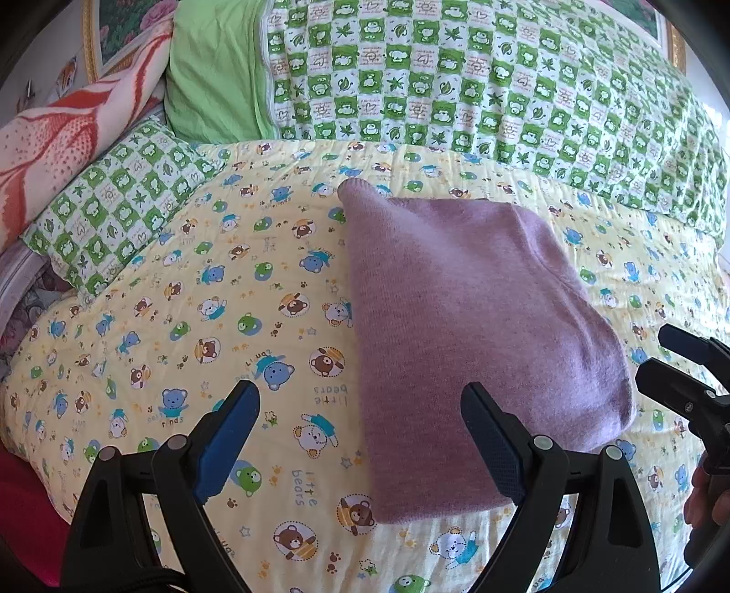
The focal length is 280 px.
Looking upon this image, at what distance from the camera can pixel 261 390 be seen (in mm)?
227

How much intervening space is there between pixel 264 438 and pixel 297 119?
1.651ft

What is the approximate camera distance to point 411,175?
0.385 metres

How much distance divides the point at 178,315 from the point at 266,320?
0.382 feet

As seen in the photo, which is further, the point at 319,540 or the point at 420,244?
the point at 420,244

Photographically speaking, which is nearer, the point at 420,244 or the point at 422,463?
the point at 422,463

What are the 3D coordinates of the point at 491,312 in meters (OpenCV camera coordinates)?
(0.097, 0.004, 0.190)

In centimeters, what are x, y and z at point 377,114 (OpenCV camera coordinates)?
(3.2, -33.0, 40.2)

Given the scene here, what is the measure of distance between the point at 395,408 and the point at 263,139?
1.741ft

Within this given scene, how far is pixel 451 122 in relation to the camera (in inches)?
14.88

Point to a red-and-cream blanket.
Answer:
(68, 136)

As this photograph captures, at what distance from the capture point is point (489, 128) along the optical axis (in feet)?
1.205

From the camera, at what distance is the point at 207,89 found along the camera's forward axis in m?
0.369

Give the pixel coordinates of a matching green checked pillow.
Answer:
(119, 200)

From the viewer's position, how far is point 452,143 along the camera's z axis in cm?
40.9

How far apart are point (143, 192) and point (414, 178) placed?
442mm

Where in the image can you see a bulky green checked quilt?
(479, 77)

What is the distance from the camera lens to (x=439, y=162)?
39.5 centimetres

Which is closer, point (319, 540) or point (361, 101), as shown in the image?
point (319, 540)

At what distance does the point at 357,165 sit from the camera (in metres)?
0.404

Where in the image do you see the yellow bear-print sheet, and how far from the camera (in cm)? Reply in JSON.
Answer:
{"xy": [182, 329], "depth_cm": 26.8}
